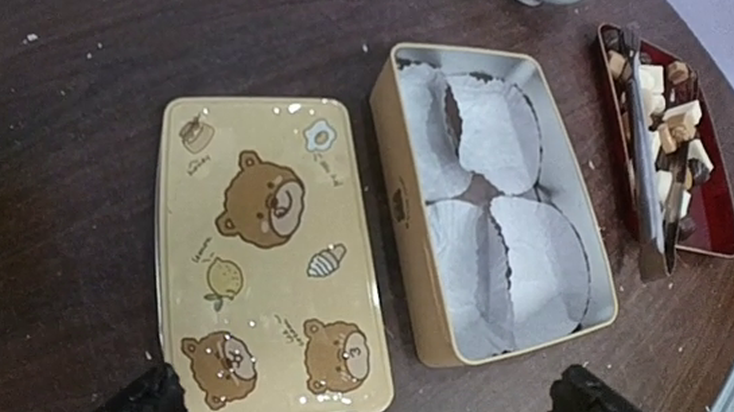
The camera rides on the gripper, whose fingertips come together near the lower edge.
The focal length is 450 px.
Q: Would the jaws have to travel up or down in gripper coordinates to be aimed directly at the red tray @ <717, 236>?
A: down
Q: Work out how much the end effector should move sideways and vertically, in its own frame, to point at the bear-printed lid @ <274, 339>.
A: left: 4.9 cm and down: 8.4 cm
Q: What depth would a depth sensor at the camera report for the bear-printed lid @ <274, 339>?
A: ~21.5 cm
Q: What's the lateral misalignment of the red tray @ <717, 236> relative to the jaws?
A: right: 34.5 cm
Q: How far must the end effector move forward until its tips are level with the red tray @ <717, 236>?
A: ~23.3 cm
